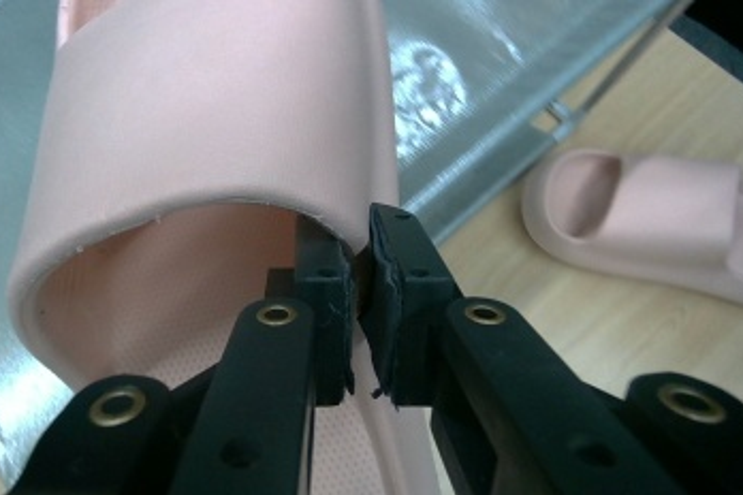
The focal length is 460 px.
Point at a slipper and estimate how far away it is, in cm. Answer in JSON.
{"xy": [654, 218], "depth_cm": 32.9}
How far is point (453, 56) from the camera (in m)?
0.23
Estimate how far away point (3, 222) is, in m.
0.22
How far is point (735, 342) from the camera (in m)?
0.36
